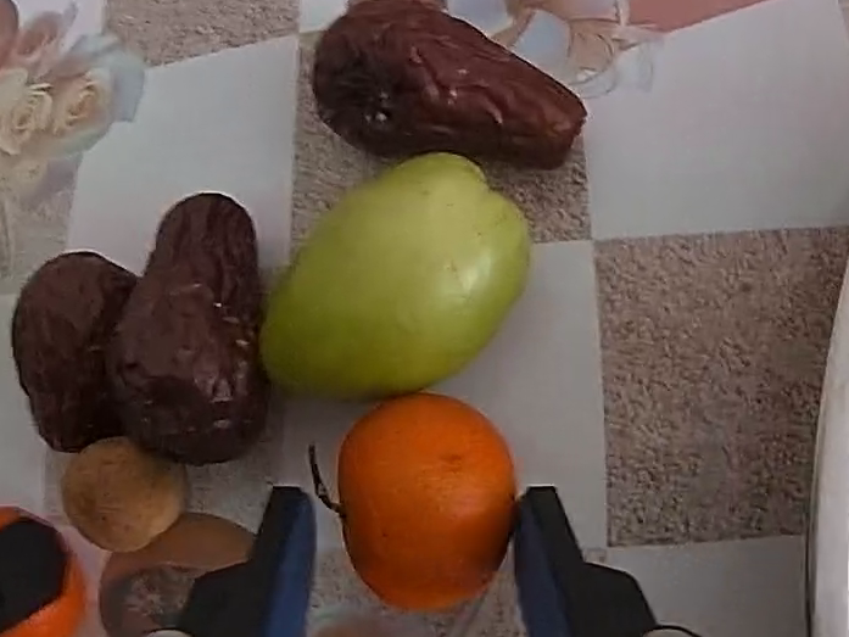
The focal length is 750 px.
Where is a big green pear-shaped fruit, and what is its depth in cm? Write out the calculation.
Location: (412, 268)
Edges: (294, 390), (493, 191)
Apparent span = √((493 − 294)² + (390 − 191)²) = 281 px
Physical span ≈ 5.0 cm
Depth = focal length × physical span ÷ apparent span = 750 × 5.0 ÷ 281 = 13.3 cm
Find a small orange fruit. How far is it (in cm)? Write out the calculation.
Location: (425, 471)
Edges: (426, 394), (426, 609)
Apparent span = 609 − 394 = 215 px
Physical span ≈ 3.6 cm
Depth = focal length × physical span ÷ apparent span = 750 × 3.6 ÷ 215 = 12.6 cm
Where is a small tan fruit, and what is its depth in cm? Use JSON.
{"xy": [121, 493], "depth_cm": 14.1}
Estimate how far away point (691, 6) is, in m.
0.153
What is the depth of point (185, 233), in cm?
14.6
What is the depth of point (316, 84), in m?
0.149
